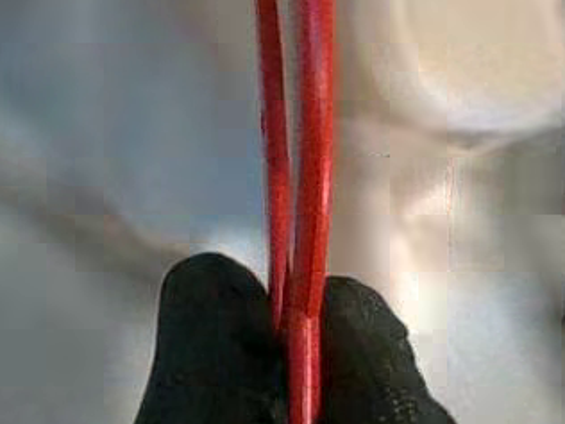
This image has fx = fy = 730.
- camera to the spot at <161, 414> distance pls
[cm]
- About 6.3 centimeters.
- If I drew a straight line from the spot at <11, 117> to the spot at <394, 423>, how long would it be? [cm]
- About 15.6 centimeters.
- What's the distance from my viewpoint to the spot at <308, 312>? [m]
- About 0.073 meters.
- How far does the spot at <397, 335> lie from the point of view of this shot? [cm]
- About 7.7 centimeters.
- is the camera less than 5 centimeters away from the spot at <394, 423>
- No.
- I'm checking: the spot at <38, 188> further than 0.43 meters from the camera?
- No.
